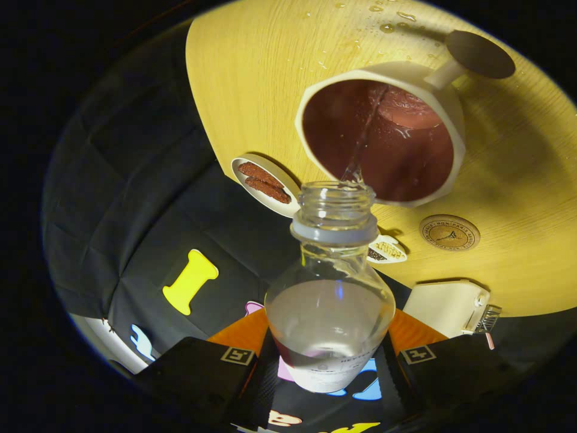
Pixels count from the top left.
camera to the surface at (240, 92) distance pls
23 cm
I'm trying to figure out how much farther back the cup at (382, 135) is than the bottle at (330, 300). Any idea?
6 cm
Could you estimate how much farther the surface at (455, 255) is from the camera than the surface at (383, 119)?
9 cm
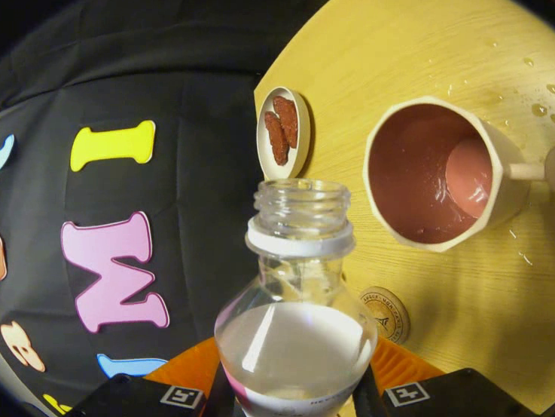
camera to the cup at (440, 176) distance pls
17 cm
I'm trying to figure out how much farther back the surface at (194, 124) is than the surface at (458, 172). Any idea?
54 cm
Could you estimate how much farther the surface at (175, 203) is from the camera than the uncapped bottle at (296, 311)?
55 cm
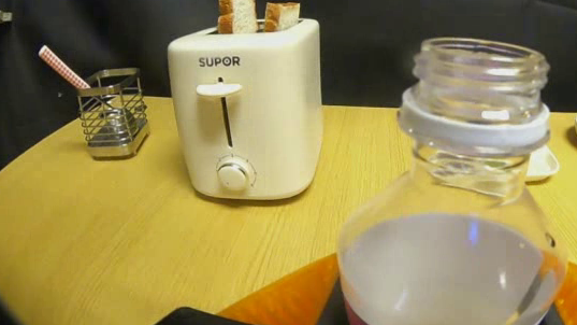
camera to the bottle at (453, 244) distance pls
8 cm
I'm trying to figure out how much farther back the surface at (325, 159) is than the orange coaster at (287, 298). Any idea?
26 cm
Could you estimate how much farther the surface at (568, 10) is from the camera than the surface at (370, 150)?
9 cm
